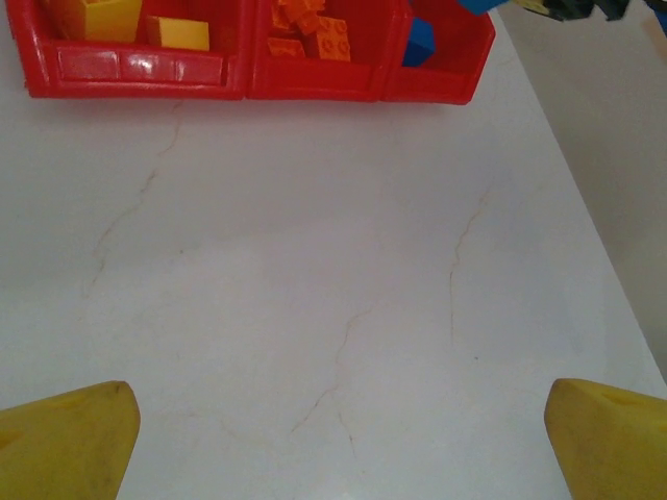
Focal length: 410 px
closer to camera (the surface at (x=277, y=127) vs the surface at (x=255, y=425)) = the surface at (x=255, y=425)
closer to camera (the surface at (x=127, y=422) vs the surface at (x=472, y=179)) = the surface at (x=127, y=422)
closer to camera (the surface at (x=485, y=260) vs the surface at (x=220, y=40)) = the surface at (x=220, y=40)
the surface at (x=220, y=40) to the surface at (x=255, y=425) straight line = 24 centimetres
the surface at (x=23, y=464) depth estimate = 6 centimetres
